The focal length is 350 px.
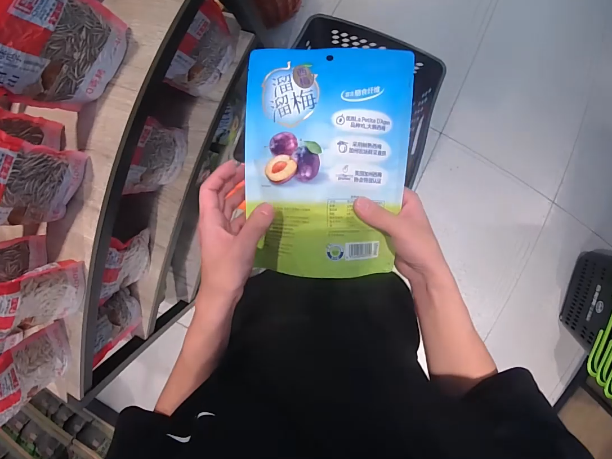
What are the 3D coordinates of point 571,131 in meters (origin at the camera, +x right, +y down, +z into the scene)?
(1.166, -0.464, 1.177)

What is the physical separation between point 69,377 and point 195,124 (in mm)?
685

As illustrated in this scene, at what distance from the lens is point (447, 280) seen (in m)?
0.35

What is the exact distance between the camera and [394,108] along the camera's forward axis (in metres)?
0.33

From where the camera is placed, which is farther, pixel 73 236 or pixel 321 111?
pixel 73 236

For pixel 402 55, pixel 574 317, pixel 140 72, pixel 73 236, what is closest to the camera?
pixel 402 55

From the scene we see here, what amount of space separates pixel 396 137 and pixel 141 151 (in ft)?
1.91

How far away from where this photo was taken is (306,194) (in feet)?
1.13

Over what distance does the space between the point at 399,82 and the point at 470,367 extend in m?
0.33

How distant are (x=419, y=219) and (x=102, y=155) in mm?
513

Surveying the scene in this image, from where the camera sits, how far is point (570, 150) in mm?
1202

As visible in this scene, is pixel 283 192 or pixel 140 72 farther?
pixel 140 72

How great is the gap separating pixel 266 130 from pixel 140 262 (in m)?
0.67

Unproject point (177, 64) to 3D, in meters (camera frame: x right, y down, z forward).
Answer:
(-0.289, -0.363, 0.667)

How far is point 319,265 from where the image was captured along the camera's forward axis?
1.153ft

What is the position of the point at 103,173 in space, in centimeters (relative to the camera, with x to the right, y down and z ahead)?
(-35.1, -9.9, 52.2)

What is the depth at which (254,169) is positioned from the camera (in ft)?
1.19

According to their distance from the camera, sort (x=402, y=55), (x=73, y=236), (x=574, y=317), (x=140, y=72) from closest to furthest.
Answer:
(x=402, y=55) → (x=140, y=72) → (x=73, y=236) → (x=574, y=317)

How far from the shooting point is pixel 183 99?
82.2cm

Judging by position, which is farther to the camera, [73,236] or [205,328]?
[73,236]

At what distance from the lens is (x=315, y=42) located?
880mm

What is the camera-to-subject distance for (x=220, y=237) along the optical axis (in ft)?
1.09

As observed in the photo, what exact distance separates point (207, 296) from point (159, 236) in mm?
655
